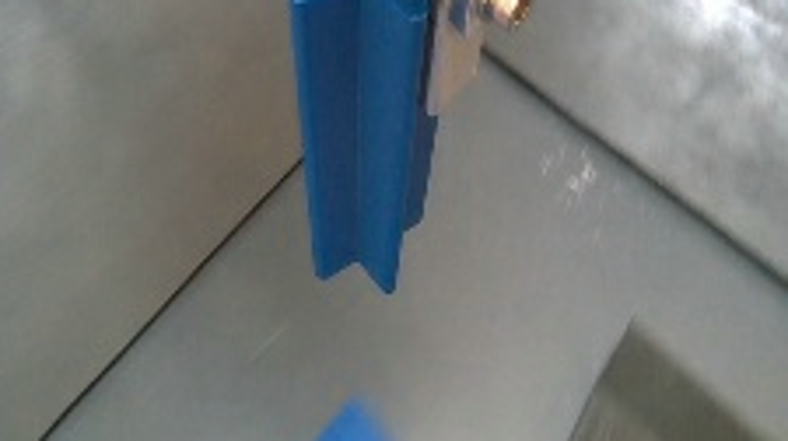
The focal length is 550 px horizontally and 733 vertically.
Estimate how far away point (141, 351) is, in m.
0.381
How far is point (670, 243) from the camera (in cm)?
42.1
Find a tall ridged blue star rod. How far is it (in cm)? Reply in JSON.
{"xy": [358, 12], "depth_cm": 13.1}
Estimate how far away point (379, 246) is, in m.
0.181
